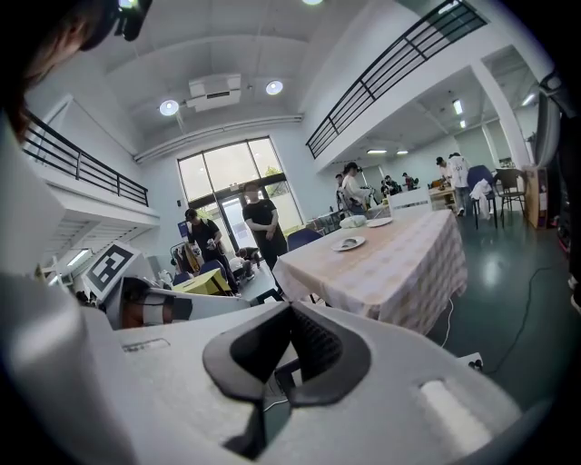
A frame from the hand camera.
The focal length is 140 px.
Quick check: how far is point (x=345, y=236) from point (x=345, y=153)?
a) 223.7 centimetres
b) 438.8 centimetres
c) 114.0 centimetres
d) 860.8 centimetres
b) 438.8 centimetres
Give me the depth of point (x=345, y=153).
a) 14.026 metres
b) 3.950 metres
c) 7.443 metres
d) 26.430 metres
b) 3.950 metres
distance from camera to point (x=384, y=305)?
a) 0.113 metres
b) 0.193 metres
b) 0.193 metres
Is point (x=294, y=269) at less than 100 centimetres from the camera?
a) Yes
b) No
a) Yes
